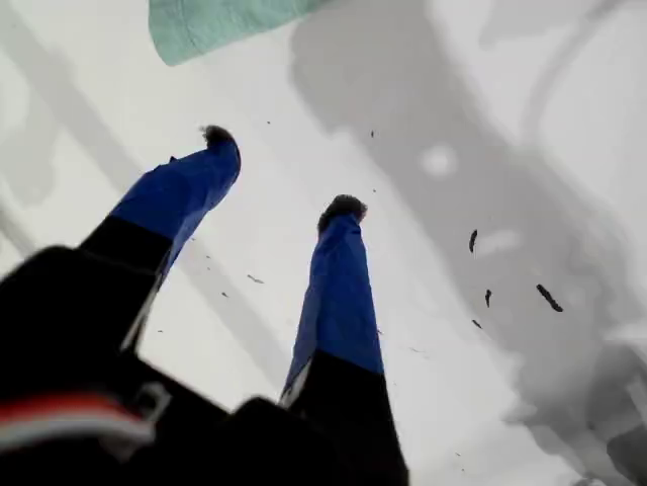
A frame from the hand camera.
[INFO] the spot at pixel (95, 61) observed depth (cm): 27.3
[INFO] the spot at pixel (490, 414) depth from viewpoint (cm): 26.6
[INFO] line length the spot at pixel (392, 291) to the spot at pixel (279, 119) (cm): 10.4
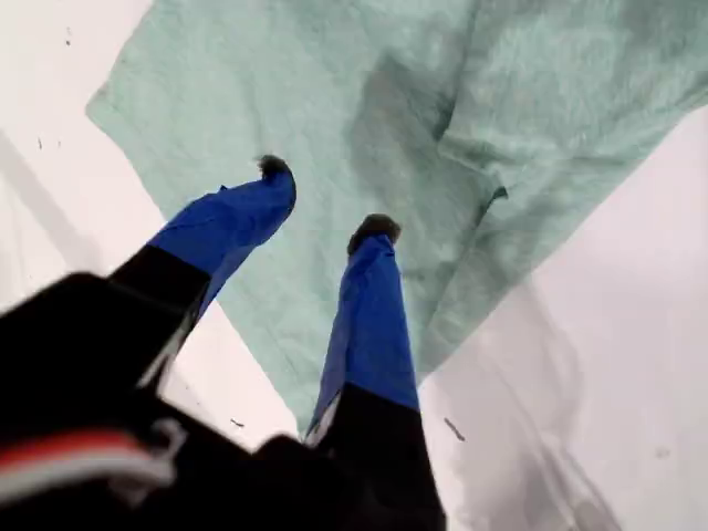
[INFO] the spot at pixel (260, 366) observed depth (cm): 37.0
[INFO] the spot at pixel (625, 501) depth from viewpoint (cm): 29.1
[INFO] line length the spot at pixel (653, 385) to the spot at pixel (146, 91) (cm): 33.0
